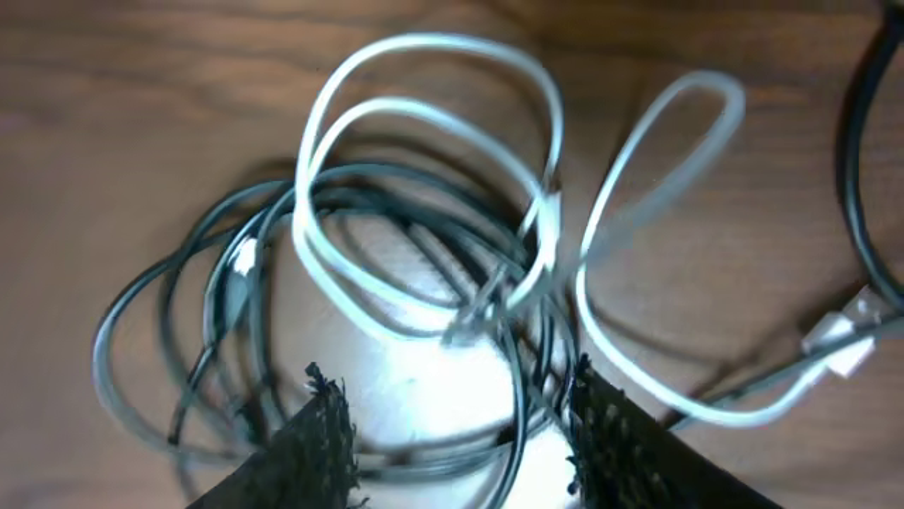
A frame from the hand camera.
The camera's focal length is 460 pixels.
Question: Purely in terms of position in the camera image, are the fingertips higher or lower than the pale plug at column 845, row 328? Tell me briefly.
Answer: The fingertips are lower in the camera image.

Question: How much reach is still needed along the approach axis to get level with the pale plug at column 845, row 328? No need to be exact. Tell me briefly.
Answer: Estimated 5 centimeters.

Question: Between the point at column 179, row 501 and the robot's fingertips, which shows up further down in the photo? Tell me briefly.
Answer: The point at column 179, row 501 is further down in the photo.

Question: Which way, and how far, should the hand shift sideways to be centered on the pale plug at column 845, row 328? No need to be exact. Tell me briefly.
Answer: Close to 13 centimeters right.

